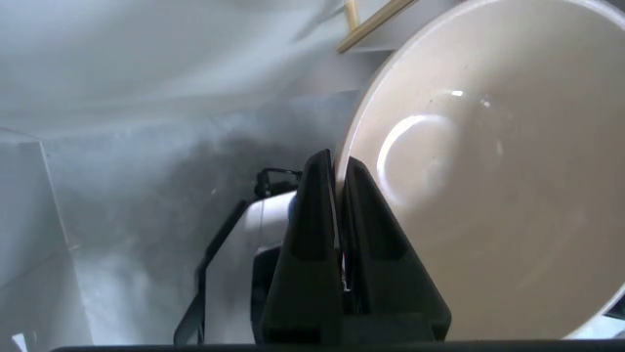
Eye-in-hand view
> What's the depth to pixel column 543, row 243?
About 15.1 centimeters
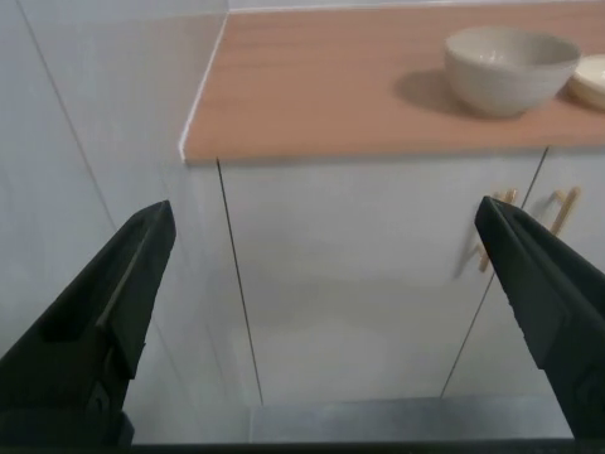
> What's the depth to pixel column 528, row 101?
About 45.8 centimeters
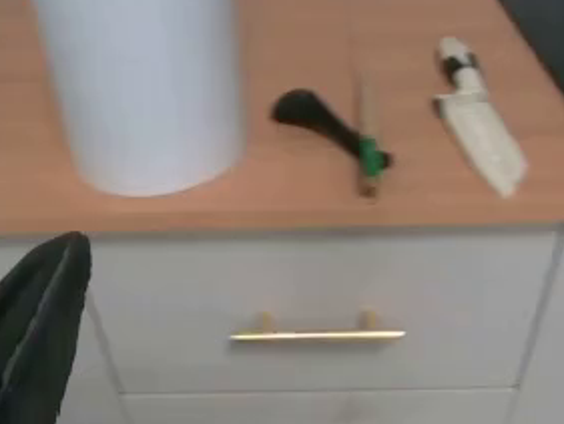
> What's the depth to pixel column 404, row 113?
About 60.4 centimeters
